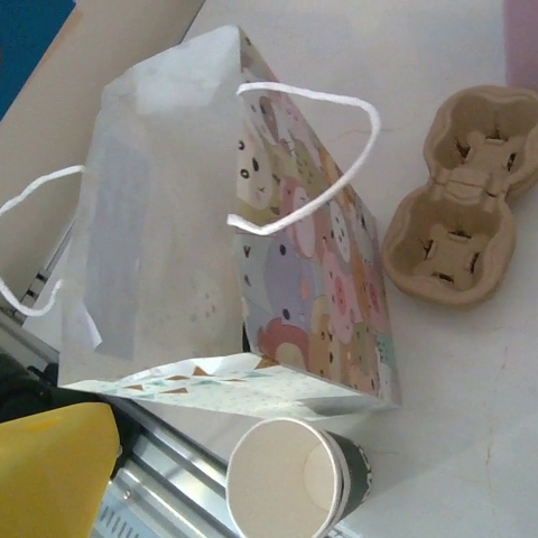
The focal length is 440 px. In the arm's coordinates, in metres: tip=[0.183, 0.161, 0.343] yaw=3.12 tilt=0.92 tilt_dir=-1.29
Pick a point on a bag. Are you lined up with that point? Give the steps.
Bag: at (304, 254)
Where the gripper would land if lowered vertically: (473, 447)
Offset right in the image: about -0.065 m
Offset up in the image: about 0.102 m
Image right, in the arm's axes = (cos(yaw), sin(yaw)) = (cos(3.12), sin(3.12)) = (-1.000, 0.022)
Image up, in the arm's axes = (-sin(yaw), cos(yaw)) = (-0.022, -1.000)
Move = offset right * image right + offset up * image up = -0.065 * (-1.000, 0.022) + 0.102 * (-0.022, -1.000) = (0.063, -0.103) m
New position = tip + move = (0.183, 0.161) + (0.063, -0.103) = (0.246, 0.058) m
Distance to move = sqrt(0.063^2 + (-0.103)^2) = 0.121 m
Lined up (within 0.02 m)? 0.121 >= 0.02, so no
